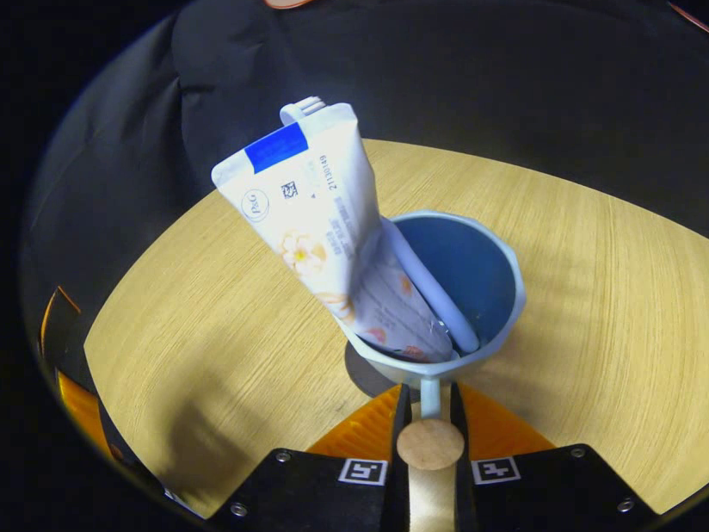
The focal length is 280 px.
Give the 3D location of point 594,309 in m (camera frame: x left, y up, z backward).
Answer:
(-0.194, -0.042, -0.159)

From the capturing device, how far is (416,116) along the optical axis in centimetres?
36.4

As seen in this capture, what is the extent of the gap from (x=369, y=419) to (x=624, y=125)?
383 millimetres

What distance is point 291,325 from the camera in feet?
0.788

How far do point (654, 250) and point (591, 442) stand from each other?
9.51 inches

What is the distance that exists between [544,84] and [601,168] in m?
0.149

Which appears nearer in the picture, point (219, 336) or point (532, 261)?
point (532, 261)

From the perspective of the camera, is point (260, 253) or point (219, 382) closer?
point (219, 382)

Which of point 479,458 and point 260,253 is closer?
point 479,458

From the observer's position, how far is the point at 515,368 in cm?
15.9

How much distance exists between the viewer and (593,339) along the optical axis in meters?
0.145

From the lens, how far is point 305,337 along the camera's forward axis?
22.8cm

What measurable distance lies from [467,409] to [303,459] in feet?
0.220

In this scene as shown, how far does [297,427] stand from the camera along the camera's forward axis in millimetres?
176

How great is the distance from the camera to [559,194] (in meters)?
0.256

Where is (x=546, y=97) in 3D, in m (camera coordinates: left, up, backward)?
(-0.202, 0.228, -0.202)

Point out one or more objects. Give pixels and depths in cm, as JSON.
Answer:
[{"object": "desk", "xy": [630, 295], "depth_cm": 15.0}]

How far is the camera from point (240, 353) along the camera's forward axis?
0.778ft
